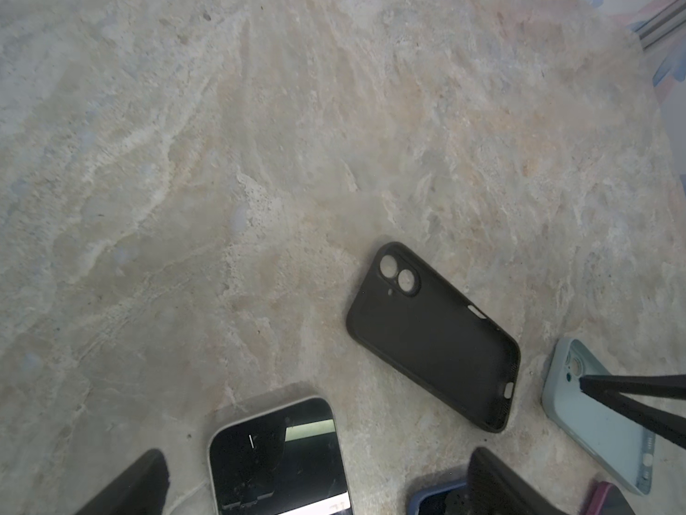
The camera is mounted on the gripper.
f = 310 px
- How close are the fingertips to the black phone case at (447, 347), distance-wise?
- 0.175 m.
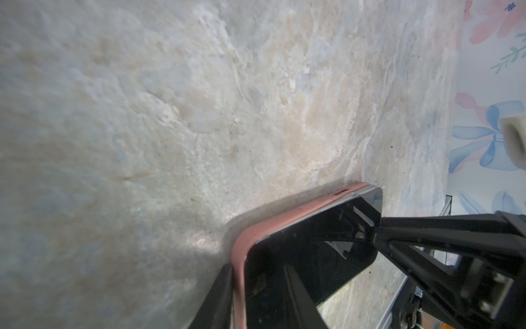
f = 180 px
- How close are the fingertips to the pink phone case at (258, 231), distance-wise?
- 0.020 m.
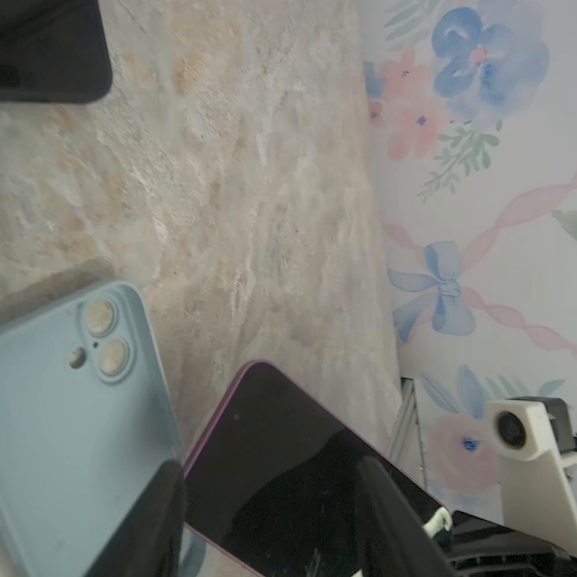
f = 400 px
- How close are the fingertips to the pale blue case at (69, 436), distance-wise?
- 0.102 m.
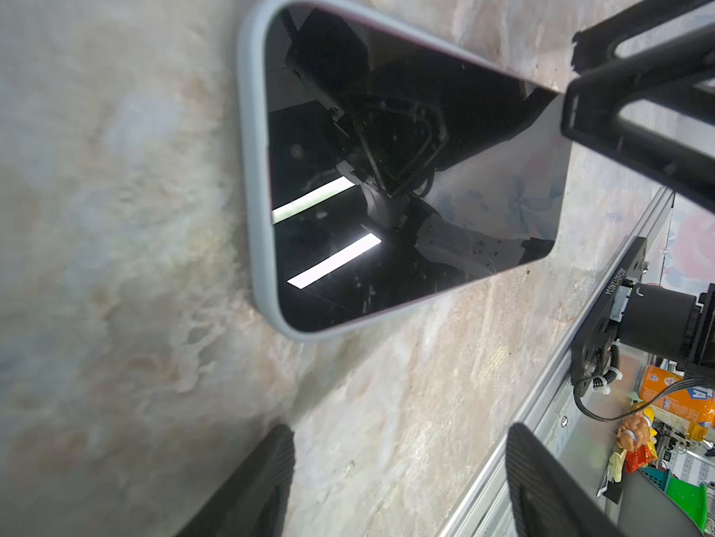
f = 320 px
- How close are the fingertips to the phone, distance-wise?
- 0.078 m.
